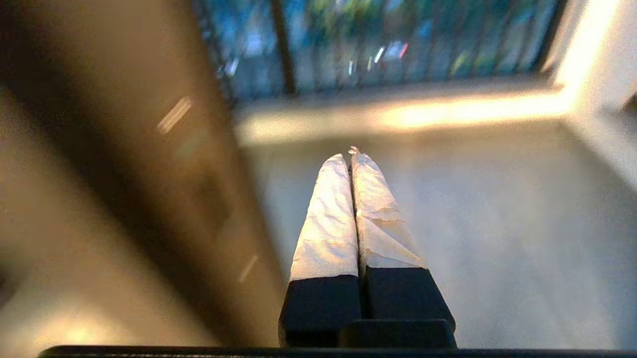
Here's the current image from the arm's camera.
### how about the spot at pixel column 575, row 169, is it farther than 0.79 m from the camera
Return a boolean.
True

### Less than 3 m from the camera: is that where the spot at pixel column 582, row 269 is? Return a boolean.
True

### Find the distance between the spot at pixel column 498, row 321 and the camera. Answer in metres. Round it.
1.2 m

